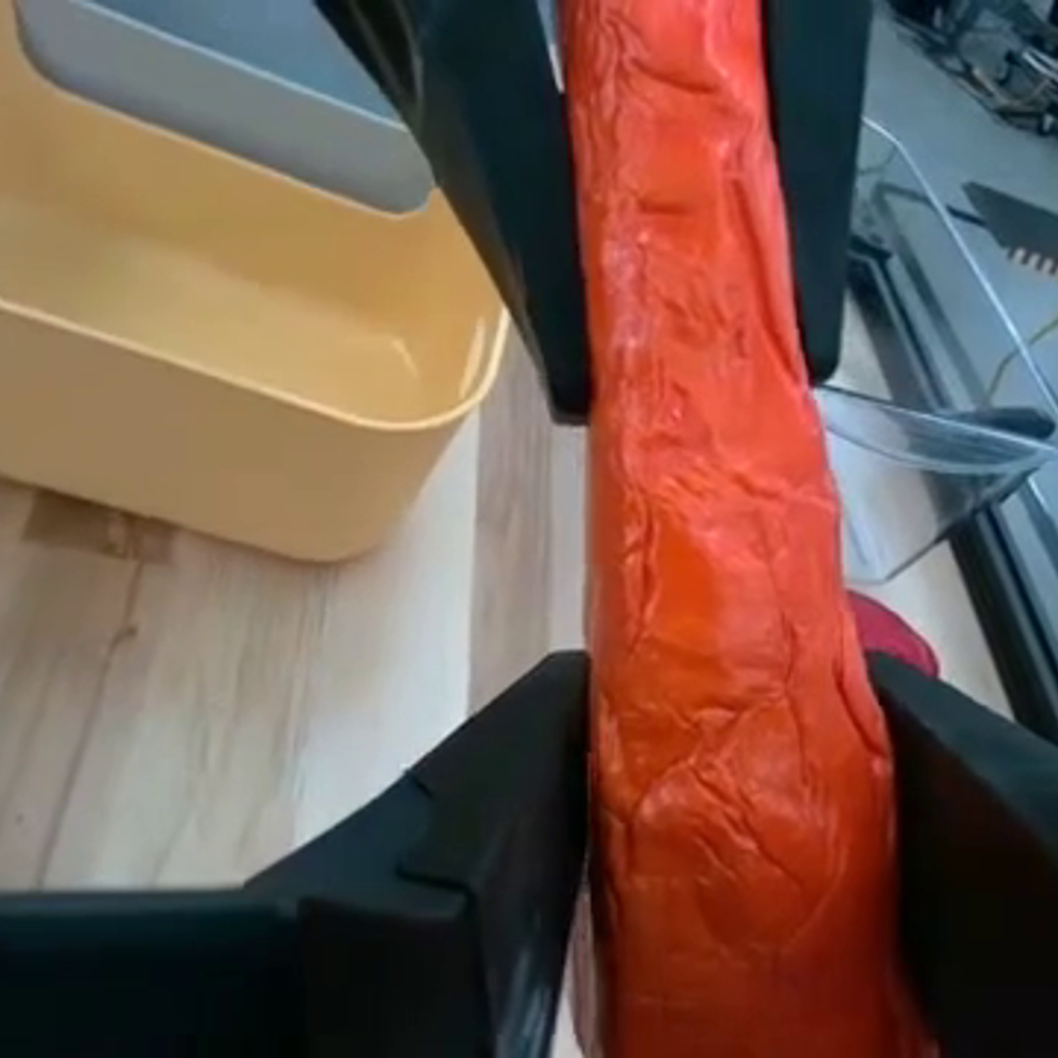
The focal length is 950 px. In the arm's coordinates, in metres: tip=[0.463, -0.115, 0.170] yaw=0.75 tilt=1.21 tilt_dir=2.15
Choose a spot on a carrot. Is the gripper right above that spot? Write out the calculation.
Carrot: at (747, 883)
Going straight down, the gripper lands at: (730, 696)
Error right in the picture ≈ -0.007 m
Error up in the picture ≈ -0.029 m
Picture right, in the arm's axes = (cos(yaw), sin(yaw)) = (cos(0.75), sin(0.75)) = (0.732, 0.682)
Picture up, in the arm's axes = (-sin(yaw), cos(yaw)) = (-0.682, 0.732)
Move = error right × picture right + error up × picture up = -0.007 × (0.732, 0.682) + (-0.029) × (-0.682, 0.732) = (0.015, -0.026) m
Goal = tip + move = (0.463, -0.115) + (0.015, -0.026) = (0.478, -0.141) m
Length of the move = √(0.015² + (-0.026)²) = 0.030 m
Lined up (within 0.02 m)? 0.030 ≥ 0.02, so no
